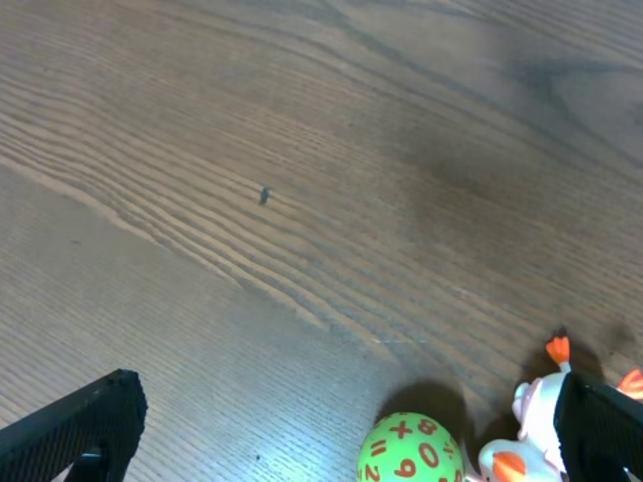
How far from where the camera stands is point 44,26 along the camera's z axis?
17.24 inches

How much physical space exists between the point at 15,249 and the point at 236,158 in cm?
21.1

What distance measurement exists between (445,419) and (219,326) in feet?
0.597

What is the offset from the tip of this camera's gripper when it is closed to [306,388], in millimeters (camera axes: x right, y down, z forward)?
(-15, 75, 227)

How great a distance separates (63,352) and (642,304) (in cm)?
44.3

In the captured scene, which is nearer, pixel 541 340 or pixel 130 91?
pixel 541 340

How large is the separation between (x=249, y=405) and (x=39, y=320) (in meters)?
0.195

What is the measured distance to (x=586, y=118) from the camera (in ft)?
1.072

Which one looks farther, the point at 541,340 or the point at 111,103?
the point at 111,103

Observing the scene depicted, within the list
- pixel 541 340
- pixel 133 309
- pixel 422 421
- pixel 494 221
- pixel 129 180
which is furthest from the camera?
pixel 129 180

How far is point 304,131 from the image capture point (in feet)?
1.200

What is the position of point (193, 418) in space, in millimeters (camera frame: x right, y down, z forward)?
(-96, 134, 332)

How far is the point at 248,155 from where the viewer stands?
1.213ft

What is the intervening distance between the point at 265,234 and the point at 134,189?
0.126 metres

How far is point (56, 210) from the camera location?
0.391 meters

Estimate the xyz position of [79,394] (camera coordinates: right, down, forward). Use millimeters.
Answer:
(-44, 28, 81)

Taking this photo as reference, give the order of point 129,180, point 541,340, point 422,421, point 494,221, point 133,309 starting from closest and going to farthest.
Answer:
1. point 422,421
2. point 541,340
3. point 494,221
4. point 133,309
5. point 129,180

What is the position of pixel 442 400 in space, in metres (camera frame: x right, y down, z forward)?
(0.086, 0.113, 0.303)

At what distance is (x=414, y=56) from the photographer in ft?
1.190

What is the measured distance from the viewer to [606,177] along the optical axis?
1.034 ft

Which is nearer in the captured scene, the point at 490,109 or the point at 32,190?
the point at 490,109

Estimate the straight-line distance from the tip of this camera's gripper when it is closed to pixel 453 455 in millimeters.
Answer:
200

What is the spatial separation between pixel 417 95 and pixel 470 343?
0.201m

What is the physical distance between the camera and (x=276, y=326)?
0.336 meters

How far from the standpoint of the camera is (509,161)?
33.0 cm

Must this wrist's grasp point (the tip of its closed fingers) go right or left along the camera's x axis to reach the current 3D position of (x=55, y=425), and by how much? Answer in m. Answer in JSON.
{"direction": "left", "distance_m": 0.047}

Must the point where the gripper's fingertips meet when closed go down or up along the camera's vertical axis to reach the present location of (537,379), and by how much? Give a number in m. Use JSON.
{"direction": "down", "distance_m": 0.055}
